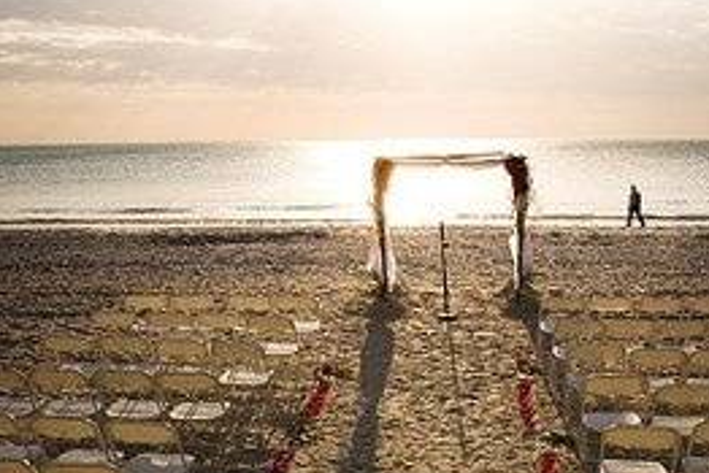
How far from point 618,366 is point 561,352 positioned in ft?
2.38

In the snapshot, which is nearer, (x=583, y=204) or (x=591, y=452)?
(x=591, y=452)

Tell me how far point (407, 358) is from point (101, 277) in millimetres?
10225

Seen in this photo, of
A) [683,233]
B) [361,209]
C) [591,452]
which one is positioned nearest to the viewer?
[591,452]

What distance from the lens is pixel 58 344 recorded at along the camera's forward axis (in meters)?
9.65

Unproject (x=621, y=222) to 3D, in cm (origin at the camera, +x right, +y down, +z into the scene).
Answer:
(1061, -51, 3322)

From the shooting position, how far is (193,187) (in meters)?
60.6

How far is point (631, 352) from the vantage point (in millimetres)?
8267

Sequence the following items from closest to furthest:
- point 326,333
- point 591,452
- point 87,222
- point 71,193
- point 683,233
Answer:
point 591,452
point 326,333
point 683,233
point 87,222
point 71,193

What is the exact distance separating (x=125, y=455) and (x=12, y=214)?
34.9 m

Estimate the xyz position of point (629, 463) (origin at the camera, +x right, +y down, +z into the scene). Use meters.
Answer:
(2.05, 1.70, 6.08)

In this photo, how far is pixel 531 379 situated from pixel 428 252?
1270 cm

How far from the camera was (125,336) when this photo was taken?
975 centimetres

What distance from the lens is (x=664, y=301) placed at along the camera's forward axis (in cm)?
1066

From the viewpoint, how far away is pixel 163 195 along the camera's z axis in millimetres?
52544

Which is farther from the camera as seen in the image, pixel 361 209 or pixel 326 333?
pixel 361 209

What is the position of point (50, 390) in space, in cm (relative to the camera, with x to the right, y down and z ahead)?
(-275, 142, 783)

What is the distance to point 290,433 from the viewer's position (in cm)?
848

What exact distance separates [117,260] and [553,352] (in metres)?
15.2

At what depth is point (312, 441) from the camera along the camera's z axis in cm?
820

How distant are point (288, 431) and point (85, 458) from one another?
2.35 m

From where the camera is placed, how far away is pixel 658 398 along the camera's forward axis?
7.25m

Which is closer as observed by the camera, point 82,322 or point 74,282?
point 82,322
